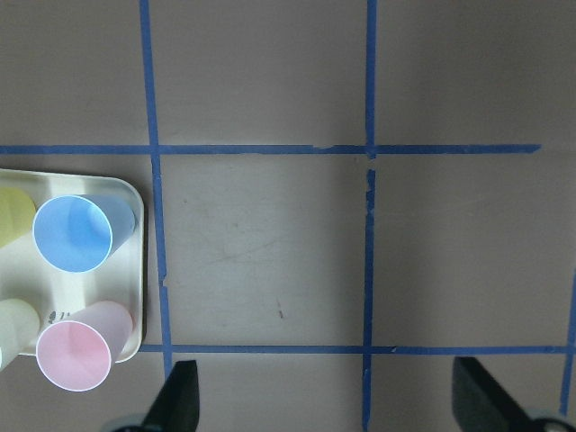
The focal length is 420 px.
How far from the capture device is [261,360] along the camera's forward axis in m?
0.503

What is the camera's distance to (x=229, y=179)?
0.466m

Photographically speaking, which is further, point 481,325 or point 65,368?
point 481,325

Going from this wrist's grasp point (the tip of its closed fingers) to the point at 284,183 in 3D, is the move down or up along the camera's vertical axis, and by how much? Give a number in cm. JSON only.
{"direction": "up", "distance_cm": 9.6}

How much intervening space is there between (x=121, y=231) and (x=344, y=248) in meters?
0.239

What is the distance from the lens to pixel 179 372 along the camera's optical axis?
0.135 metres

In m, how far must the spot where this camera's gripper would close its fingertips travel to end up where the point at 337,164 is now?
0.325

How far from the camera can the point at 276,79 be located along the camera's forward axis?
447mm

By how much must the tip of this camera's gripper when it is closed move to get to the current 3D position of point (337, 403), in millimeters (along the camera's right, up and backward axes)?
(46, -171, -351)

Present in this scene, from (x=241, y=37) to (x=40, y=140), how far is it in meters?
0.249

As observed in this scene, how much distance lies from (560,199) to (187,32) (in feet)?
1.460

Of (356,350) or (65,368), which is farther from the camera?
(356,350)

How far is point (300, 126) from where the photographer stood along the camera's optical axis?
1.492 ft

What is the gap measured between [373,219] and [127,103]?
298 millimetres

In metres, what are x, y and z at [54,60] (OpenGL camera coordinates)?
(-0.253, 0.168, -0.446)

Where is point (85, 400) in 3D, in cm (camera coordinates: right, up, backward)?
(-25.5, -22.8, -51.7)

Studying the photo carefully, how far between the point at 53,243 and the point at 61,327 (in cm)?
9.1

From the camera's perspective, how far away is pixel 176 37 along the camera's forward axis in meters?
0.441

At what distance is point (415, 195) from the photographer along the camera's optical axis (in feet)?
1.526

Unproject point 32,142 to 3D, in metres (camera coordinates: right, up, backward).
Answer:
(-0.285, 0.083, -0.461)

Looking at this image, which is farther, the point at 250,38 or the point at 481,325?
the point at 481,325

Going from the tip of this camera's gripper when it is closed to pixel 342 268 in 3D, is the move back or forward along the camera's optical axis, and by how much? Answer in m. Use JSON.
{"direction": "forward", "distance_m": 0.321}

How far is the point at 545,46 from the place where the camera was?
43.6 cm

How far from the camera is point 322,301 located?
1.604 feet

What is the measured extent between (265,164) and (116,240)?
172 mm
